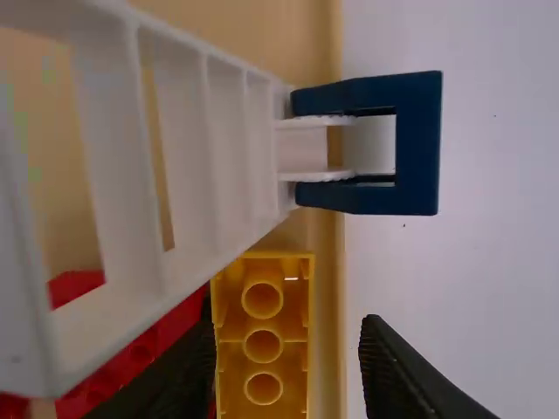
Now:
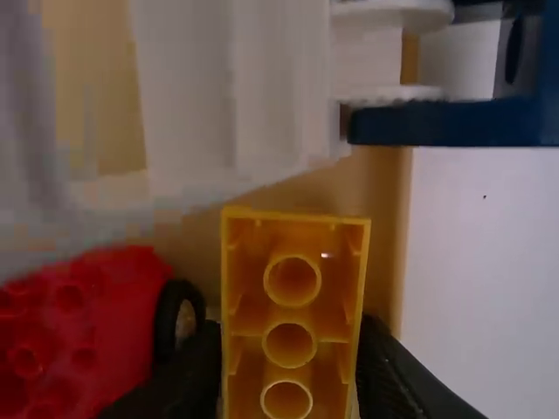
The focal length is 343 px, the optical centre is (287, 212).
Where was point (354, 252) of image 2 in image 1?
[304, 277]
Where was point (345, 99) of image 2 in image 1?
[288, 180]
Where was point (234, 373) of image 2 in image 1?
[223, 370]
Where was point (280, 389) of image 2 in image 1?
[258, 380]
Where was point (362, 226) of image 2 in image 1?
[308, 259]
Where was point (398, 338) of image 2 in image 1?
[348, 335]
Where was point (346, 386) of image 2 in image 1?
[306, 373]
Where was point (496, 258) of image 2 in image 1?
[416, 270]
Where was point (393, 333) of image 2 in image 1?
[344, 331]
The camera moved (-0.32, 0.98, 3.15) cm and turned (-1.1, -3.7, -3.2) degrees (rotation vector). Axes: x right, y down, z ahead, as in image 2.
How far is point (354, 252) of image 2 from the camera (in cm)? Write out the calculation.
In image 1: (304, 277)
Lens distortion: small
Without the rotation = (304, 277) rotated by (1.1, 3.7, 3.2) degrees = (323, 272)
Shift in x = 323 − 354 = -31 px
Pixels from centre = 323 − 287 = 36 px
Depth = (focal length × move right − pixels from centre × move ahead) / shift = (343 × (-0.32) − 36 × 3.15) / (-31) = (-109.76 − 113.4) / (-31) = -223.16 / (-31) = 7.2 cm
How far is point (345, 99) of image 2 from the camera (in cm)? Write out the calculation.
In image 1: (288, 180)
Lens distortion: small
Without the rotation = (288, 180) rotated by (1.1, 3.7, 3.2) degrees = (312, 174)
Shift in y = 174 − 99 = 75 px
Pixels from centre = 174 − 212 = -38 px
Depth = (focal length × move down − pixels from centre × move ahead) / shift = (343 × 0.98 − (-38) × 3.15) / 75 = (336.14 − (-119.7)) / 75 = 455.84 / 75 = 6.1 cm
